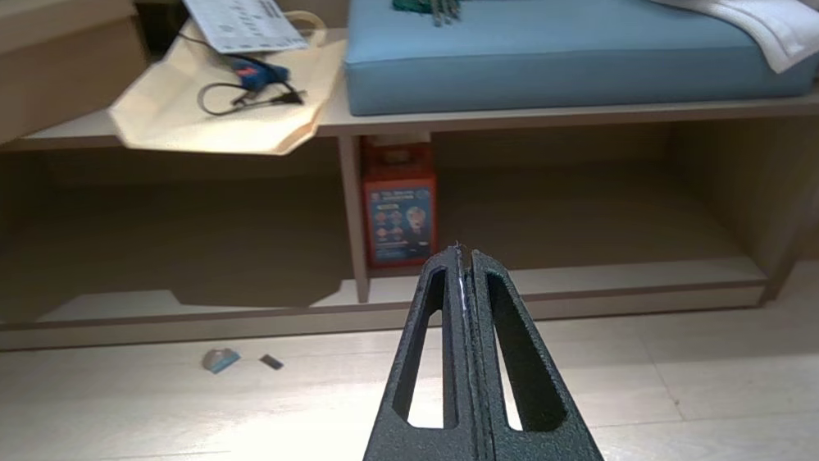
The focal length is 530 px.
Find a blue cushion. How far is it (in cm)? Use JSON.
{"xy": [543, 48], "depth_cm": 75.5}
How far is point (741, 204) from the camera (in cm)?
109.1
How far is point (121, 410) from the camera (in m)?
0.904
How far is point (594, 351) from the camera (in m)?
0.993
